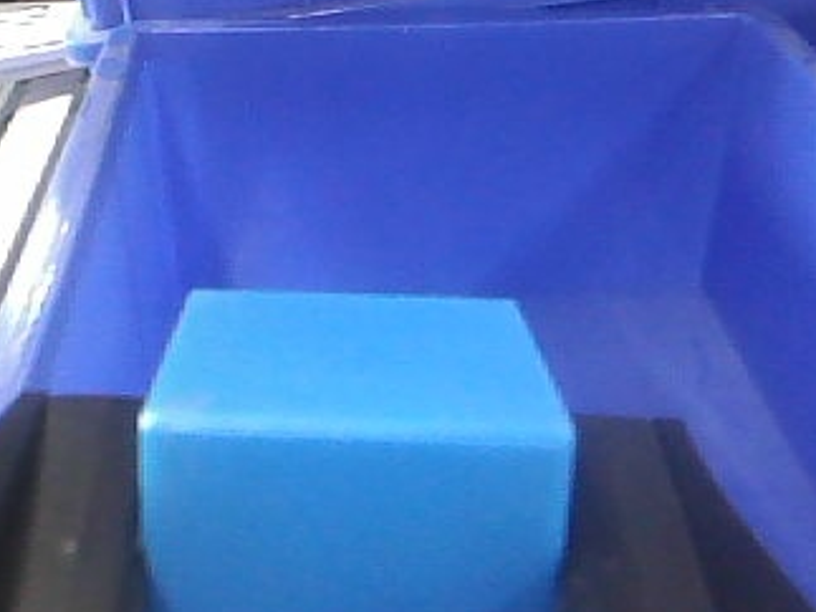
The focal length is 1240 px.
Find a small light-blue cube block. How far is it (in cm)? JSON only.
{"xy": [357, 514], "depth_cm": 9.9}
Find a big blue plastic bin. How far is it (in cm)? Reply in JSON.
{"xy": [799, 335], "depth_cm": 58.7}
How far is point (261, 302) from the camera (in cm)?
12.0
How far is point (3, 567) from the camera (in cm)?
9.0
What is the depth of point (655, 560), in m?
0.091
